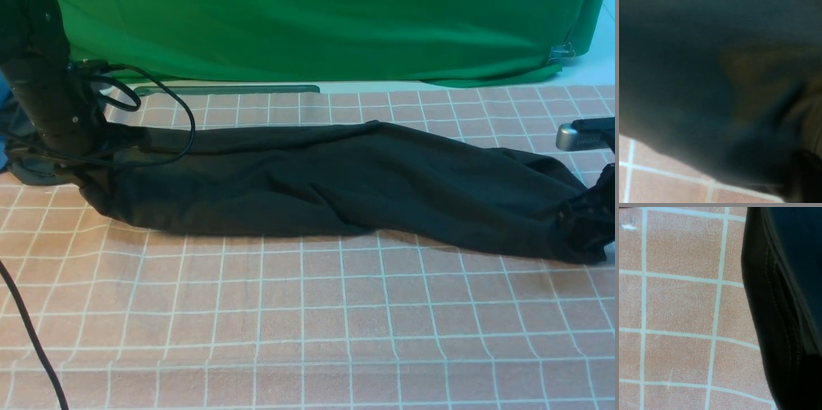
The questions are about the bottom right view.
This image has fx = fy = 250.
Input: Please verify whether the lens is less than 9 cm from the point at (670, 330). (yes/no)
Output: no
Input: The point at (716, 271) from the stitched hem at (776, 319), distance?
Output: approximately 5.3 cm
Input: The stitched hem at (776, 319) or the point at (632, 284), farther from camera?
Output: the point at (632, 284)
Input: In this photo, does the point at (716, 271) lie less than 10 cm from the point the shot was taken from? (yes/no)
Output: no
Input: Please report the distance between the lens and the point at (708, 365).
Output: approximately 17.6 cm
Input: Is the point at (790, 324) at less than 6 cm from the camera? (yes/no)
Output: no
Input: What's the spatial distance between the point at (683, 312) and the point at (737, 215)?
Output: approximately 6.7 cm
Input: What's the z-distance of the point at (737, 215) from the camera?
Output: approximately 14.6 cm
